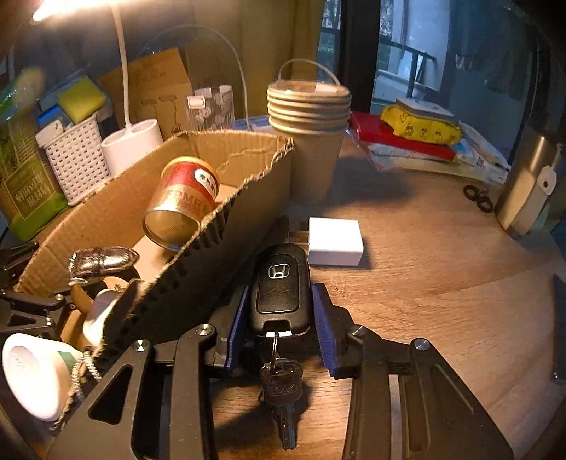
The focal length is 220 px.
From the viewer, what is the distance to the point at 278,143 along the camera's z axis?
0.558ft

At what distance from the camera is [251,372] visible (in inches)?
4.41

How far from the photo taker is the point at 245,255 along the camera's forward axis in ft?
0.50

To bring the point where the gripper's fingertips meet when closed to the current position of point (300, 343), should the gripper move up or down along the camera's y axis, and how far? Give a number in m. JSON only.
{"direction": "down", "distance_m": 0.035}

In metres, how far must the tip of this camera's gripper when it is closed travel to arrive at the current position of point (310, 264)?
0.04

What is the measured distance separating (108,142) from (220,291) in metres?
0.28

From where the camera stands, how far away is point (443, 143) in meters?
0.26

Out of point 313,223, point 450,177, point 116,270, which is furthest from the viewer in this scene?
point 450,177

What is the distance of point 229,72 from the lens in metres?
0.28

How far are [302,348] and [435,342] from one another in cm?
10.1

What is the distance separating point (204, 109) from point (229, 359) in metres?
0.24

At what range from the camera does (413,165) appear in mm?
272

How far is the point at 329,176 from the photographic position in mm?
202

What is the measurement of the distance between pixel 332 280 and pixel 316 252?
0.03 meters

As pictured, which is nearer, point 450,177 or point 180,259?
point 180,259

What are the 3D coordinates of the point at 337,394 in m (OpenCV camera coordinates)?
(0.035, 0.098, 0.101)

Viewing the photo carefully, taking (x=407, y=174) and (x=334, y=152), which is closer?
(x=334, y=152)

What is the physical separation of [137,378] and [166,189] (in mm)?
132

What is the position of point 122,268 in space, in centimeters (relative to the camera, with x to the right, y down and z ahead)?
(-8.9, 2.1, 9.9)

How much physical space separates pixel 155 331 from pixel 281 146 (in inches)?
6.18

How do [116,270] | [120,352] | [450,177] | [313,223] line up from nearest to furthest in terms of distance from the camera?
1. [120,352]
2. [116,270]
3. [313,223]
4. [450,177]

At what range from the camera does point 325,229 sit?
16.6cm

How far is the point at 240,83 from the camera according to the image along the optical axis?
30.0cm

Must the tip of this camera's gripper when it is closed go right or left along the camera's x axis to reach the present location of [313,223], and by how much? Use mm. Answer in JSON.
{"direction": "right", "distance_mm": 25}

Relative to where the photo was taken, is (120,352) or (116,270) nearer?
(120,352)

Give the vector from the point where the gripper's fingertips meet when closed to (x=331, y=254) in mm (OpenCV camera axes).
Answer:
(37, -19, 28)

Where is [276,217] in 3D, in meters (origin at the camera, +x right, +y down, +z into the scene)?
(-0.003, -0.012, 0.184)
